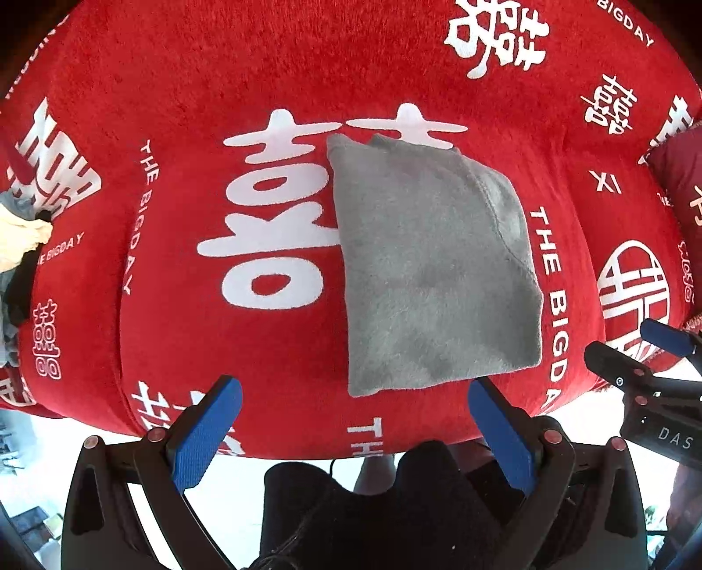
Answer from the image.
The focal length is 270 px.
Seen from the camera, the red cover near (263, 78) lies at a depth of 0.27m.
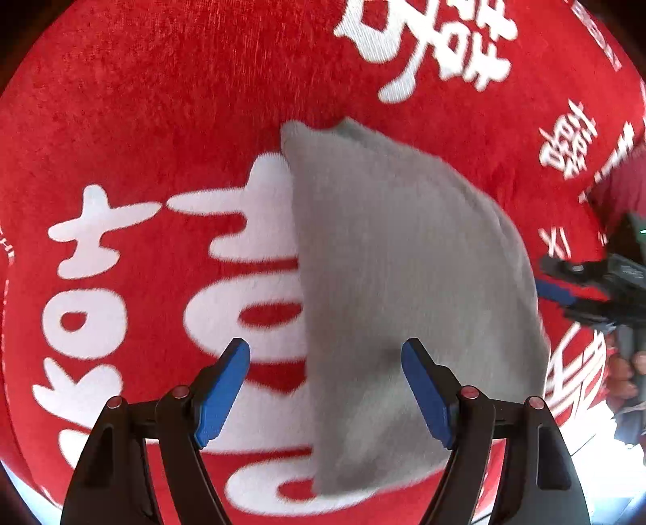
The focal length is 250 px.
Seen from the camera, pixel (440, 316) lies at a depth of 0.14m.
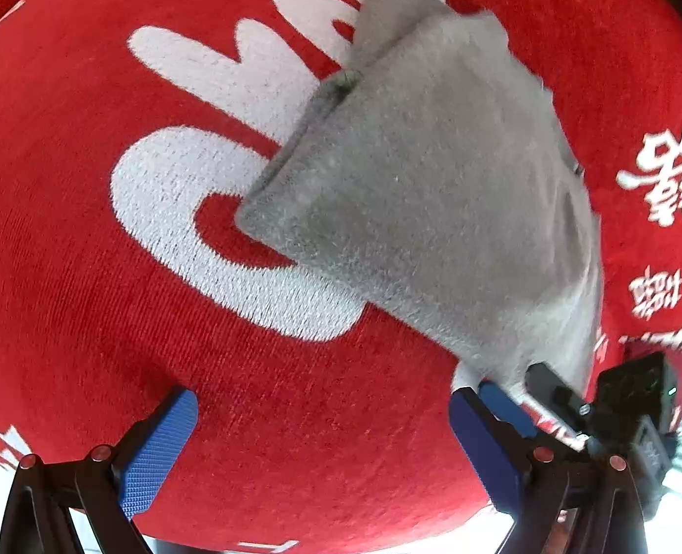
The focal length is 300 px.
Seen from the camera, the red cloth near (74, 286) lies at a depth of 0.08m.
